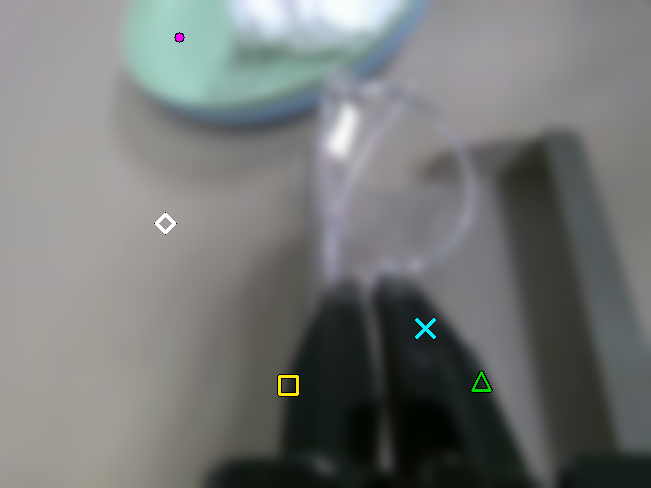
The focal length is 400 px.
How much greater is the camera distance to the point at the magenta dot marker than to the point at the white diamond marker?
Around 3.9 cm

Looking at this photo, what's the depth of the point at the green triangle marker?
Around 6.3 cm

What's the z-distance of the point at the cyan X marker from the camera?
Around 7.2 cm

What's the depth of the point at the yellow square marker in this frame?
Around 6.4 cm

